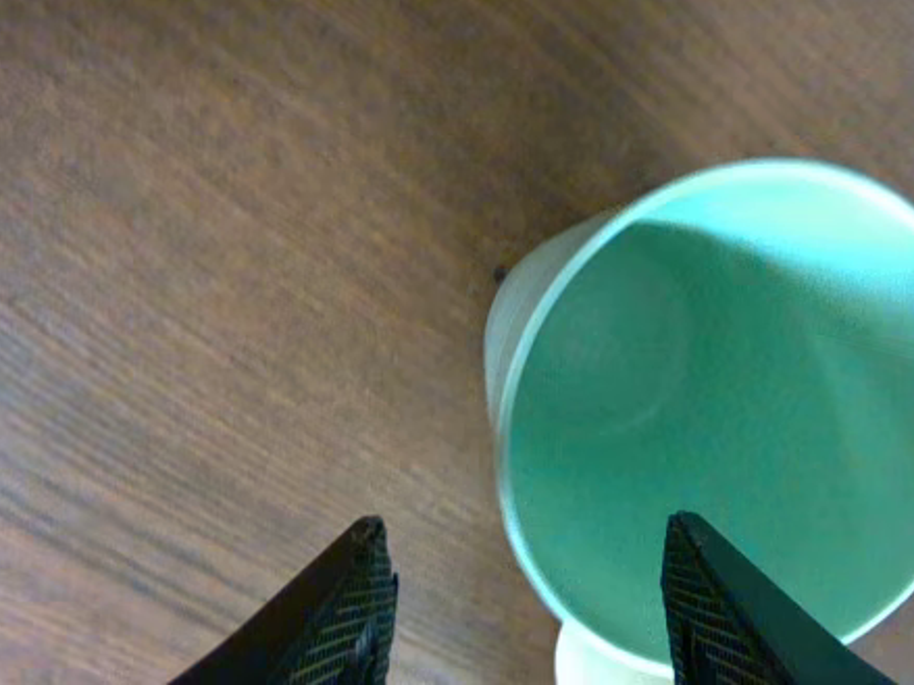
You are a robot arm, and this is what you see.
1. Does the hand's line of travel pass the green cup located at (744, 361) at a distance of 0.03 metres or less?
nope
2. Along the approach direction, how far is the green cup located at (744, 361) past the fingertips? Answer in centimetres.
~6.9 centimetres
